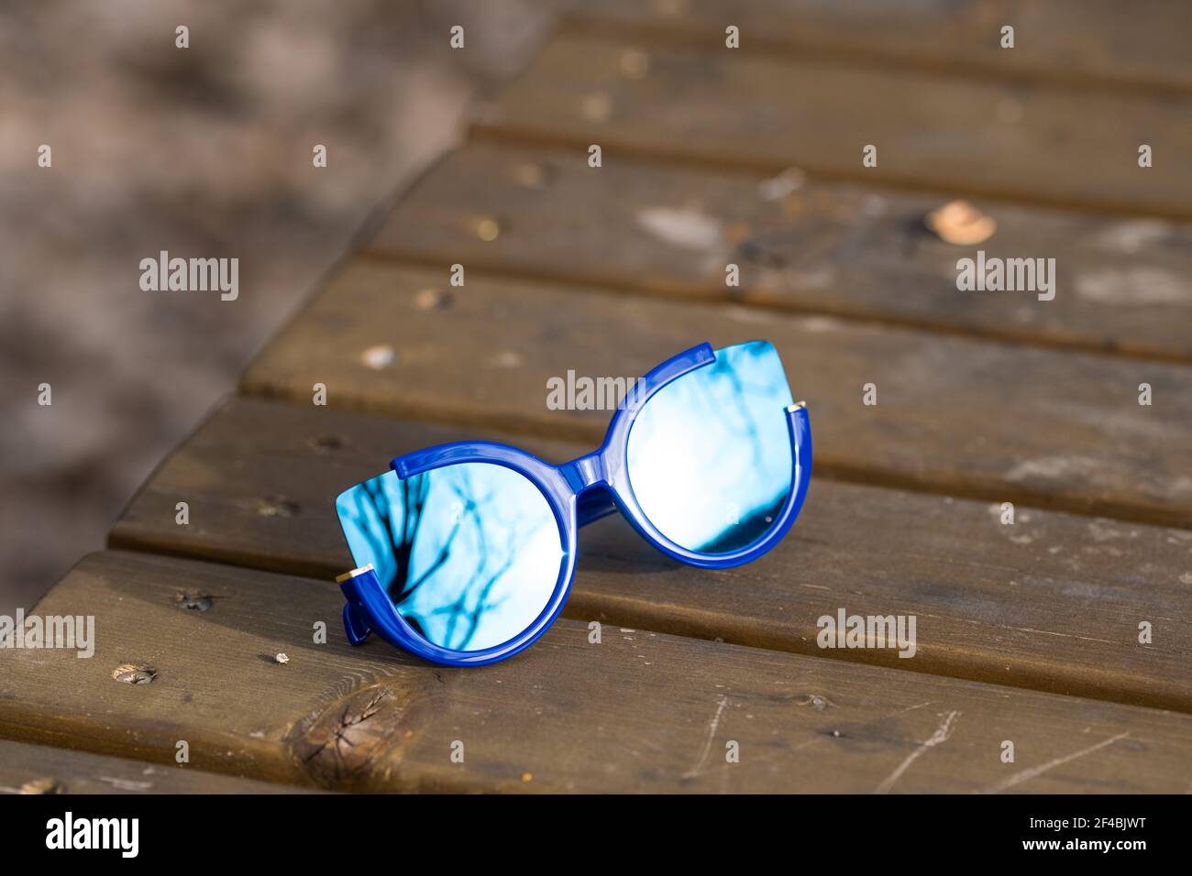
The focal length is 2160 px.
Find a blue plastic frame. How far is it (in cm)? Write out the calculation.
Pixel: (571, 511)
Edges: (346, 611), (803, 411)
Size in the image = sqrt((803 - 346)^2 + (611 - 411)^2) = 499 px
True size: about 14.7 cm
Distance = focal length * true size / size in the image = 2160 * 14.7 / 499 = 63.6 cm
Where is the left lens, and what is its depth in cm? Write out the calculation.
Pixel: (457, 551)
Edges: (337, 498), (552, 589)
Size in the image = sqrt((552 - 337)^2 + (589 - 498)^2) = 233 px
True size: about 6.6 cm
Distance = focal length * true size / size in the image = 2160 * 6.6 / 233 = 61.2 cm
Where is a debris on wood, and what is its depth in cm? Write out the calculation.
Pixel: (961, 223)
Edges: (925, 218), (997, 229)
Size in the image = sqrt((997 - 925)^2 + (229 - 218)^2) = 73 px
True size: about 2.9 cm
Distance = focal length * true size / size in the image = 2160 * 2.9 / 73 = 85.8 cm
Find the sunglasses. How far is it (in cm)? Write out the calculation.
Pixel: (528, 512)
Edges: (346, 595), (803, 416)
Size in the image = sqrt((803 - 346)^2 + (595 - 416)^2) = 491 px
True size: about 14.3 cm
Distance = focal length * true size / size in the image = 2160 * 14.3 / 491 = 62.9 cm
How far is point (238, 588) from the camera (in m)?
0.652
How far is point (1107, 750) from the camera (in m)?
0.595
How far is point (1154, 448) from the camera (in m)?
0.726
